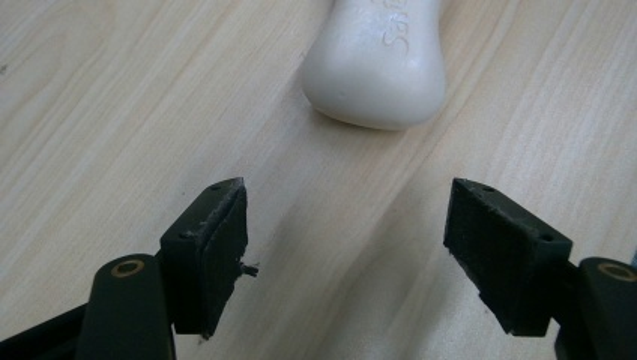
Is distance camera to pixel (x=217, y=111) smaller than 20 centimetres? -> Yes.
